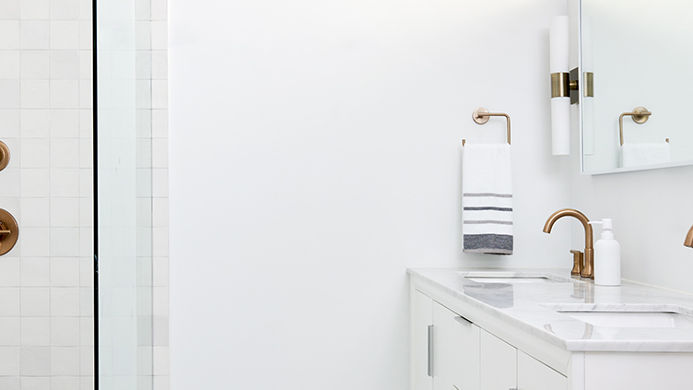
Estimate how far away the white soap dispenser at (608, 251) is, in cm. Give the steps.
Opposite edges: (606, 217), (607, 285)
Real span ≈ 18.9 cm
Span in the image = √((607 − 606)² + (285 − 217)²) = 68 px
Focal length ≈ 890 px
Distance = focal length × real span / span in the image = 890 × 18.9 / 68 = 247.4 cm
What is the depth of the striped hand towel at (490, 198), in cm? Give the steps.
Opposite edges: (487, 144), (487, 253)
Real span ≈ 37.2 cm
Span in the image = 253 − 144 = 109 px
Distance = focal length × real span / span in the image = 890 × 37.2 / 109 = 303.7 cm
